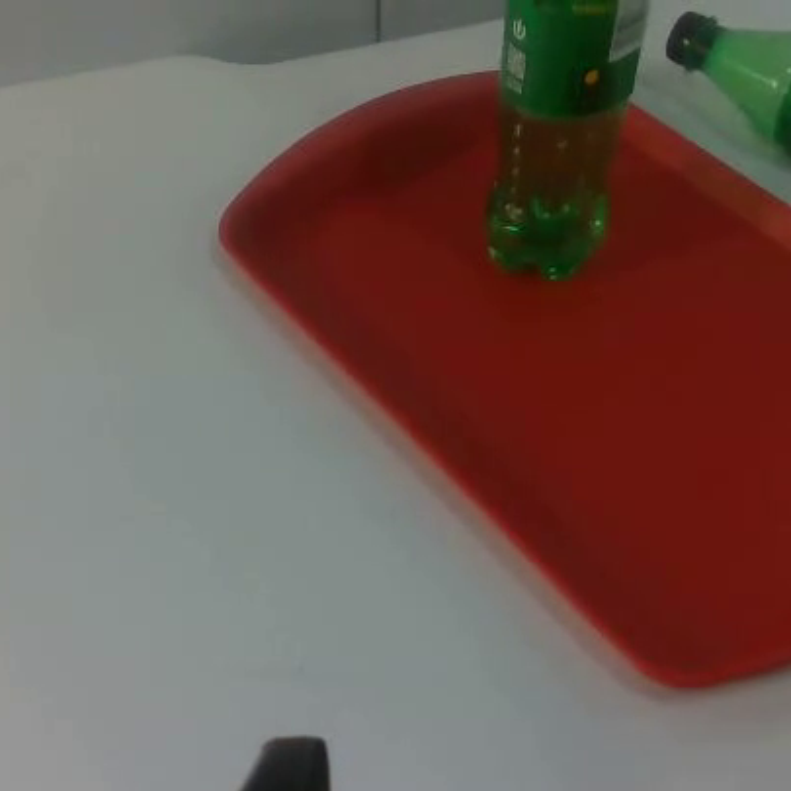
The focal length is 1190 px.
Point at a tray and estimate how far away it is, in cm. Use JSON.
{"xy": [719, 428], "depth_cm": 54.0}
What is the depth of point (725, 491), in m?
0.515
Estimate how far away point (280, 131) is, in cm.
69.4
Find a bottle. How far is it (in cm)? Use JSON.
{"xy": [573, 49], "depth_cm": 50.4}
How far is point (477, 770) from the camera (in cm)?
42.9
